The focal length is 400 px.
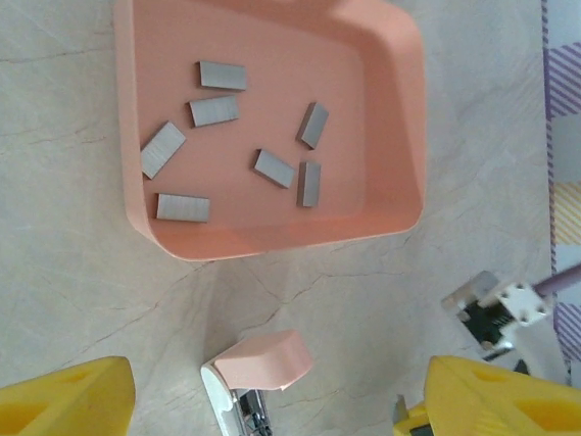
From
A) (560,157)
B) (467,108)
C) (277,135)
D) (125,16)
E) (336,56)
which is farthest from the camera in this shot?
(560,157)

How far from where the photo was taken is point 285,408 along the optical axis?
247 mm

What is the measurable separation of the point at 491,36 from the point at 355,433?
0.388 metres

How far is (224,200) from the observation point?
213mm

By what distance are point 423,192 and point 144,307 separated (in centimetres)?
17.9

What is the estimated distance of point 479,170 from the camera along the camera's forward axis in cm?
39.7

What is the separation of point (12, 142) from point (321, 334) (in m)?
0.202

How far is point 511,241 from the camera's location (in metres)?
0.449

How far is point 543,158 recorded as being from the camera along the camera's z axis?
1.648 ft

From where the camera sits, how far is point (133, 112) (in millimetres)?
142

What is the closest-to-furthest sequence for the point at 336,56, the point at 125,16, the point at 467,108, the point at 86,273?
the point at 125,16, the point at 86,273, the point at 336,56, the point at 467,108

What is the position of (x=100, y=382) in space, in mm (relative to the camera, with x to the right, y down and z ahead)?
(-37, 32, 76)

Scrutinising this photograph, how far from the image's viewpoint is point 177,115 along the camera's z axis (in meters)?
0.194

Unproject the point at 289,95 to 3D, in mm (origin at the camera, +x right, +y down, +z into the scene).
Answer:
(-1, -72, 239)

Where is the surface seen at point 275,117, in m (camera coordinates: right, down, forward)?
(-0.009, -0.058, 0.232)

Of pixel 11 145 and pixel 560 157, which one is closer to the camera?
pixel 11 145

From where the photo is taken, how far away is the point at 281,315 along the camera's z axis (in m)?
0.243

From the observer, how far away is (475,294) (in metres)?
0.219

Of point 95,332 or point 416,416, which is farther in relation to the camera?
point 416,416

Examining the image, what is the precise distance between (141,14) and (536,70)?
0.471 metres

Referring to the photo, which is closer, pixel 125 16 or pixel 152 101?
pixel 125 16

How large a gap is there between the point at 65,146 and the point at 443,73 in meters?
0.307

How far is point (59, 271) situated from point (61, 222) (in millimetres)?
21
